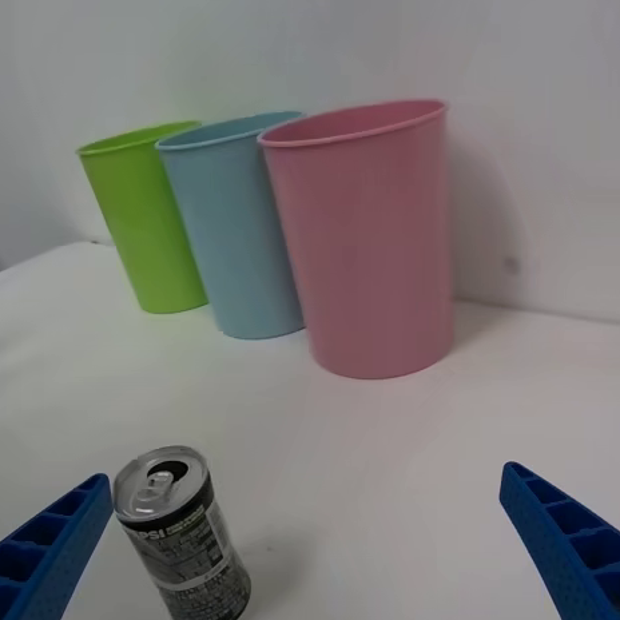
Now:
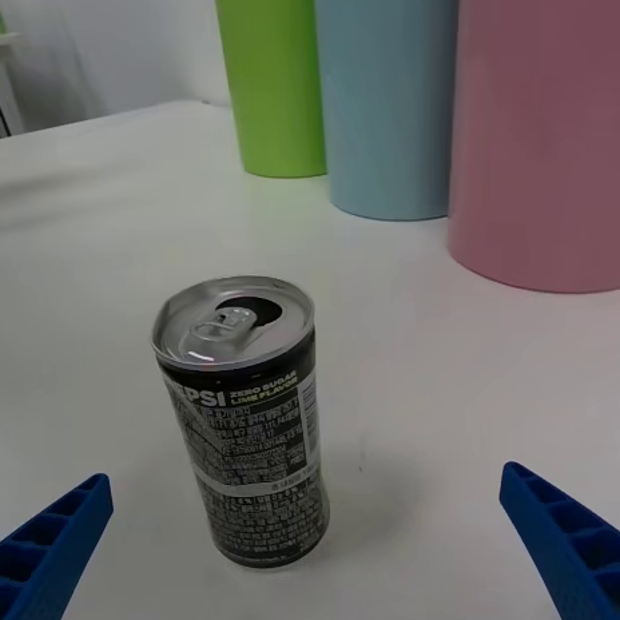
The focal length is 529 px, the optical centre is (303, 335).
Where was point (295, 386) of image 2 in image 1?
[204, 513]
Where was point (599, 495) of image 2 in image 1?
[419, 525]
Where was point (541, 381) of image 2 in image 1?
[382, 452]
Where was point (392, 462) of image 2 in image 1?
[288, 537]
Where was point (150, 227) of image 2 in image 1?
[70, 382]
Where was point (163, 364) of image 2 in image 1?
[122, 520]
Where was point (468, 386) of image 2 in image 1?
[334, 468]
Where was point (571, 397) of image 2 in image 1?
[401, 459]
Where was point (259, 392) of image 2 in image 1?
[183, 523]
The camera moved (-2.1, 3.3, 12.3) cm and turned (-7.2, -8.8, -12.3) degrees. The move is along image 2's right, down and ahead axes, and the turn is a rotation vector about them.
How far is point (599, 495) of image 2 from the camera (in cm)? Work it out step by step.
In image 1: (419, 525)
Lens distortion: small
With the camera's turn undone = (419, 525) rotated by (7.2, 8.8, 12.3) degrees = (464, 488)
Disparity in x = 464 − 599 = -135 px
Pixels from centre = 464 − 303 = 161 px
Depth = (focal length × move right − pixels from centre × move ahead) ÷ disparity = (529 × (-2.1) − 161 × 12.3) ÷ (-135) = (-1110.9 − 1980.3) ÷ (-135) = -3091.2 ÷ (-135) = 22.9 cm
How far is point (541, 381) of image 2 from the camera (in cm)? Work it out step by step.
In image 1: (382, 452)
Lens distortion: small
With the camera's turn undone = (382, 452) rotated by (7.2, 8.8, 12.3) degrees = (444, 410)
Disparity in x = 444 − 541 = -97 px
Pixels from centre = 444 − 303 = 141 px
Depth = (focal length × move right − pixels from centre × move ahead) ÷ disparity = (529 × (-2.1) − 141 × 12.3) ÷ (-97) = (-1110.9 − 1734.3) ÷ (-97) = -2845.2 ÷ (-97) = 29.3 cm
